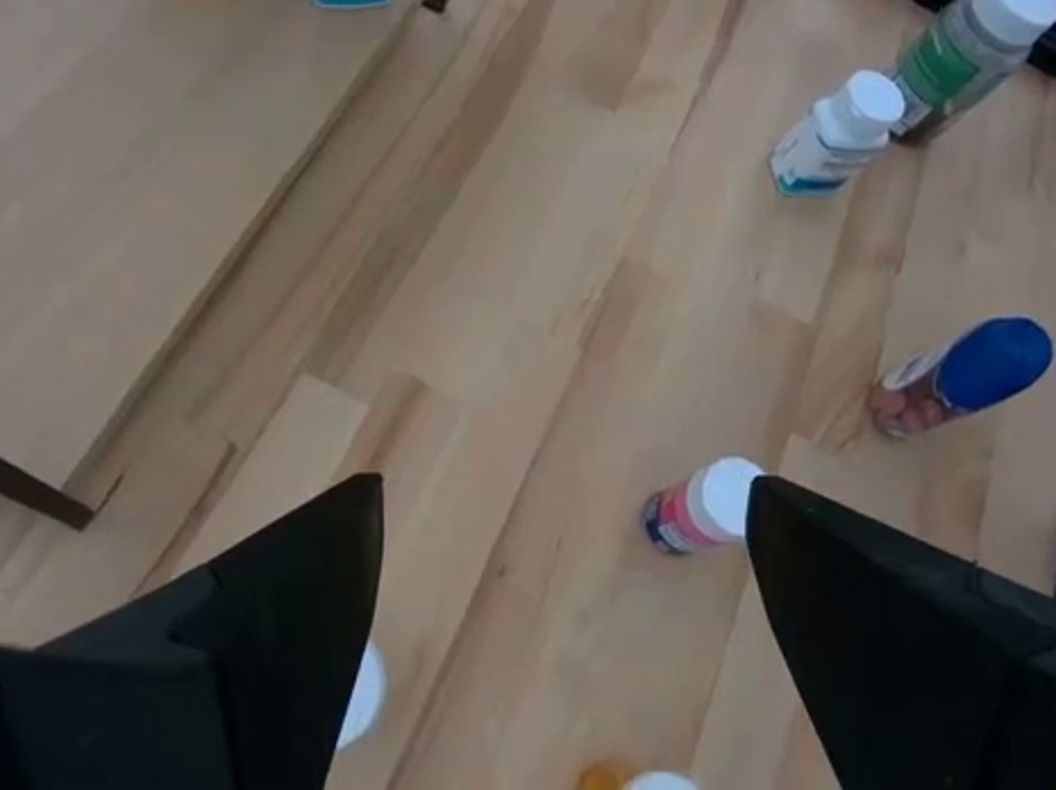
The white bottle at [836, 139] is roughly 5cm across.
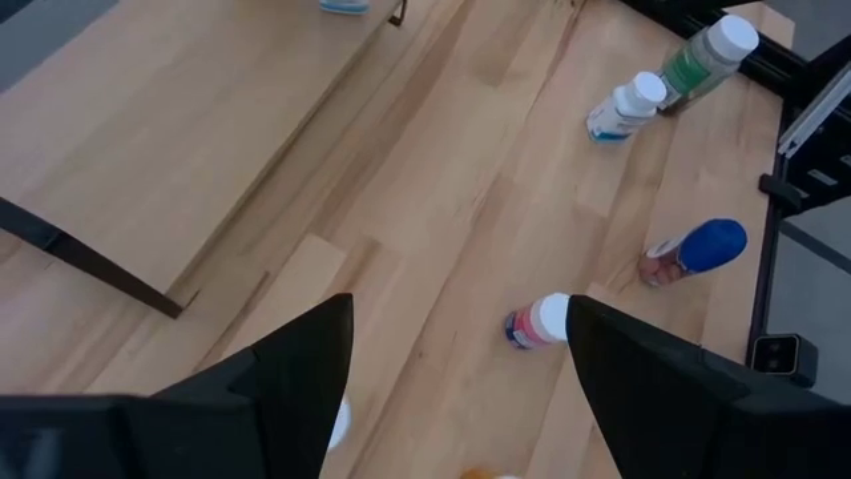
The white cap at [645, 92] is roughly 4cm across.
